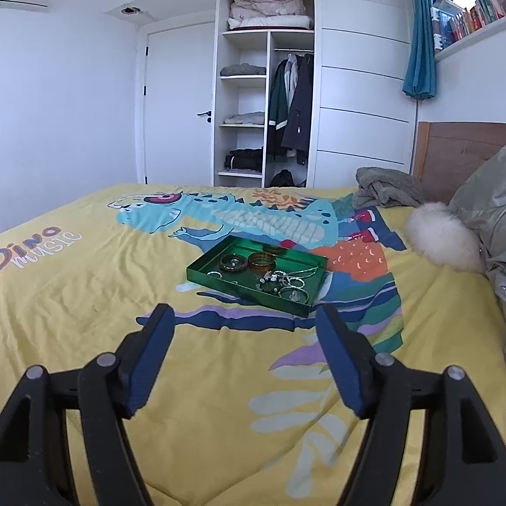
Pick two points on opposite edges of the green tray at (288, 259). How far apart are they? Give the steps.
Physical size ≈ 31.3 cm
Opposite edges: (200, 257), (319, 288)
Size in the image = √((319 − 200)² + (288 − 257)²) = 123 px
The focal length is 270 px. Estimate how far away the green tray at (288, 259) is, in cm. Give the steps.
Distance from the camera = focal length × physical size / size in the image = 270 × 31.3 / 123 = 68.7 cm
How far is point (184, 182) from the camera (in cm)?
269.5
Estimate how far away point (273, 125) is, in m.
1.803
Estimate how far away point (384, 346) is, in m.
0.373
